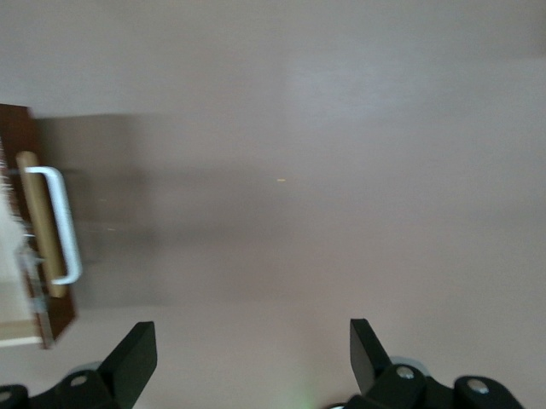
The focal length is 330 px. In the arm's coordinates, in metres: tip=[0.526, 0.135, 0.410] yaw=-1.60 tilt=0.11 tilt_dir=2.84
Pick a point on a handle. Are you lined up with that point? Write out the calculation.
Handle: pixel (59, 221)
Where the gripper would land: (273, 187)
Offset right in the picture ≈ -0.311 m
Offset up in the picture ≈ -0.032 m
Picture right, in the arm's axes = (cos(yaw), sin(yaw)) = (cos(-1.60), sin(-1.60)) = (-0.029, -1.000)
Picture up, in the arm's axes = (-sin(yaw), cos(yaw)) = (1.000, -0.029)
Move = offset right × picture right + offset up × picture up = -0.311 × (-0.029, -1.000) + (-0.032) × (1.000, -0.029) = (-0.023, 0.312) m
Goal = tip + move = (0.526, 0.135) + (-0.023, 0.312) = (0.503, 0.447) m
Length of the move = √((-0.023)² + 0.312²) = 0.313 m
Lined up (within 0.02 m)? 0.313 ≥ 0.02, so no
